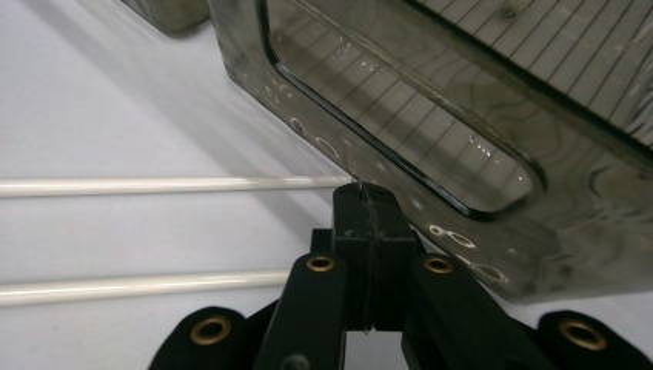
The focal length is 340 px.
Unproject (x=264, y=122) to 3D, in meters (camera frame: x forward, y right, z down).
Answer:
(0.135, -0.025, -0.025)

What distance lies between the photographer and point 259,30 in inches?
3.94

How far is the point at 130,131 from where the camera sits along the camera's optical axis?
130 millimetres

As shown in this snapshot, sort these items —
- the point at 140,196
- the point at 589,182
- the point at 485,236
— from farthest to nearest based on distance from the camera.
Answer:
the point at 140,196 > the point at 485,236 > the point at 589,182

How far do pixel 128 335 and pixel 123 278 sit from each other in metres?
0.02

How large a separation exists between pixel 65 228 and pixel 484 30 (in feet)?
0.65

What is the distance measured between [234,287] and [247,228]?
2.0 centimetres

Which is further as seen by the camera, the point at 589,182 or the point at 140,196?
the point at 140,196

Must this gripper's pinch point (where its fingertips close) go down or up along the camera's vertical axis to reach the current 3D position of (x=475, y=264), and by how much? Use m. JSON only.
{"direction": "down", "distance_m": 0.020}

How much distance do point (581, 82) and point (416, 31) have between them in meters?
0.14

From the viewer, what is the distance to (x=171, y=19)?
0.465ft

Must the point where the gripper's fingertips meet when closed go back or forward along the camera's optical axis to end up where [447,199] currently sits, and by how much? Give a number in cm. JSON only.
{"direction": "back", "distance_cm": 1.8}

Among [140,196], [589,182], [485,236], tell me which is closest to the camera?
[589,182]

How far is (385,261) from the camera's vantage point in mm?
73

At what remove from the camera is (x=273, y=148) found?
13.0 cm

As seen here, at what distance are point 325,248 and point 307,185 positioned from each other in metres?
0.05

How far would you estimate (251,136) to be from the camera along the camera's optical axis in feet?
0.43

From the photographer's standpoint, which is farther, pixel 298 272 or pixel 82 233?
pixel 82 233

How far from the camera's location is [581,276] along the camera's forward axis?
3.12 inches

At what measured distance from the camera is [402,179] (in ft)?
0.34

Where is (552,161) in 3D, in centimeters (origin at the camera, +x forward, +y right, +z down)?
(6.3, 4.3, -0.5)

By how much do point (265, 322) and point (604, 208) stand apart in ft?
0.22

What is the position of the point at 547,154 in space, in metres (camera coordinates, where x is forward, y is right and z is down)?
(0.062, 0.042, -0.006)

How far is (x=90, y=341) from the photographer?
0.328ft

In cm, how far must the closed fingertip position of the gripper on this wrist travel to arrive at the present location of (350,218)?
3.2

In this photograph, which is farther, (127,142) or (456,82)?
(127,142)

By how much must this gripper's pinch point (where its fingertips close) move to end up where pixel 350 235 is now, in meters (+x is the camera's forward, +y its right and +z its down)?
(-0.038, -0.003, 0.004)
